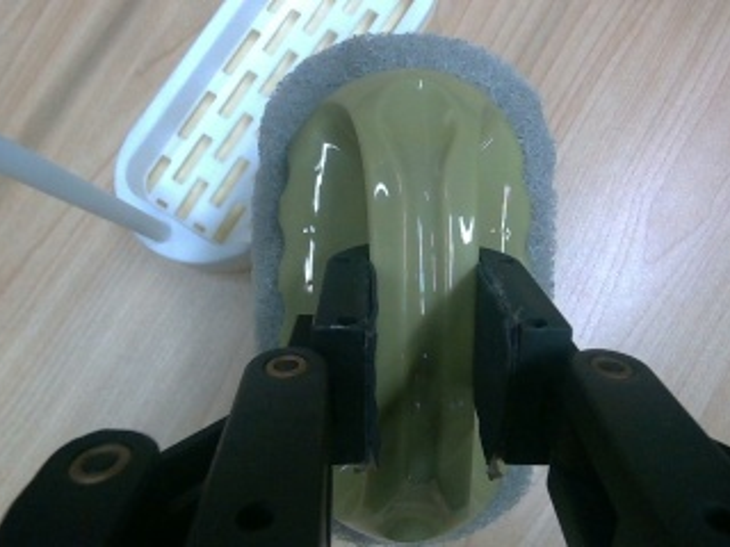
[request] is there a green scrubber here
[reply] Yes.
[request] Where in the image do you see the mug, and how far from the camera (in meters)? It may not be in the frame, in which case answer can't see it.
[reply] can't see it
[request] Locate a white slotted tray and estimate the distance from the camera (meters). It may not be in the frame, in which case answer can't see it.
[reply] x=231, y=115, 0.204 metres
